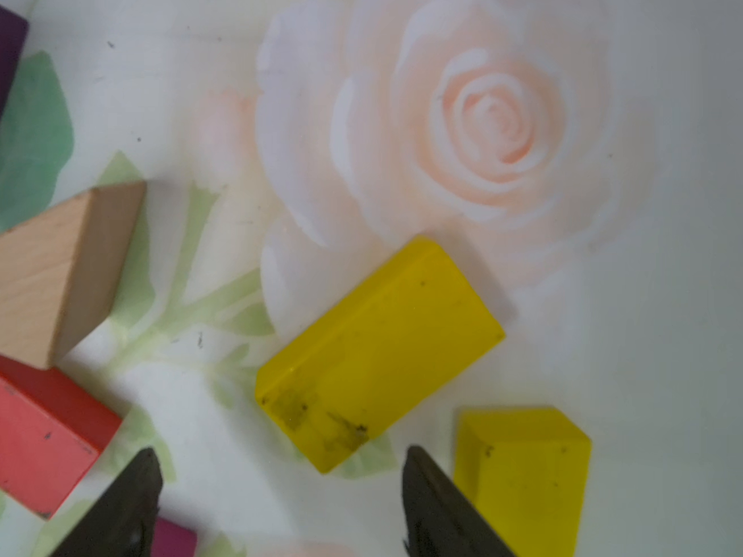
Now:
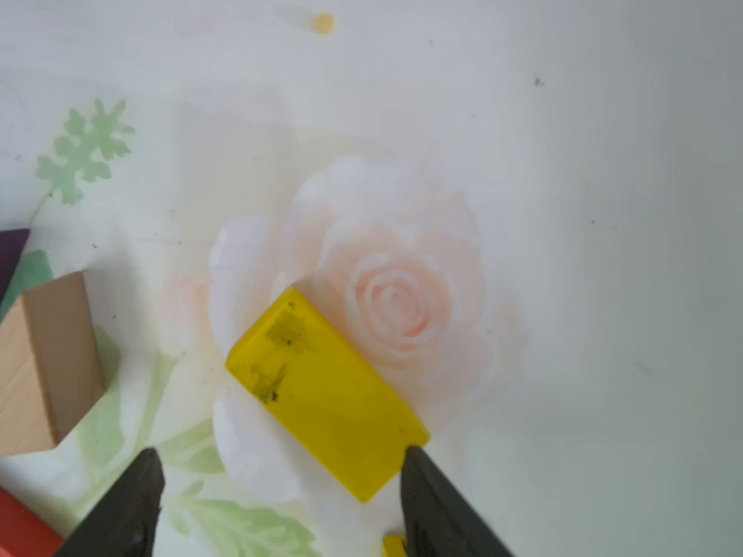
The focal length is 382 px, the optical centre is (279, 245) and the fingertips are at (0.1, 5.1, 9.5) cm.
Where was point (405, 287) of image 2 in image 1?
[507, 98]
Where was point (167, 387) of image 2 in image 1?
[205, 232]
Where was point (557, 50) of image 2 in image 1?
out of view
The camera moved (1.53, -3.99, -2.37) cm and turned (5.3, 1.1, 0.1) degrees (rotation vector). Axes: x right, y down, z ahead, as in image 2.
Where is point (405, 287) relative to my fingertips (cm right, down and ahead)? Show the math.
Match in image 1: (507, 98)
Lens distortion: small
Corrected for the turn = (507, 98) rotated by (-5.3, -1.1, -0.1) degrees = (490, 138)
Parallax in y = 138 - 287 = -149 px
Pixels from centre = 138 - 245 = -107 px
Depth = (focal length * move down - pixels from centre * move ahead) / parallax = (382 * (-3.99) - (-107) * (-2.37)) / (-149) = (-1524.18 - 253.59) / (-149) = -1777.77 / (-149) = 11.9 cm
Right of the camera = (x - centre x) * depth / focal length = (405 - 279) * 11.9 / 382 = 3.9 cm
Down from the camera = (y - centre y) * depth / focal length = (287 - 245) * 11.9 / 382 = 1.3 cm
Offset = (right, down, depth) - fingertips = (3.9, 1.3, 11.9) - (0.1, 5.1, 9.5) = (3.8, -3.8, 2.4) cm
Between the fingers? no
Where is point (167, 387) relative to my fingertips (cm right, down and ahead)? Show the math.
Match in image 1: (205, 232)
Lens distortion: small, but non-square pixels can throw off triangulation
Estimated depth ~ 13.2 cm
Right of the camera ~ -3.9 cm
Down from the camera ~ 4.6 cm
Offset = (right, down, depth) - fingertips = (-3.9, 4.6, 13.2) - (0.1, 5.1, 9.5) = (-4.0, -0.5, 3.7) cm
Between the fingers? no
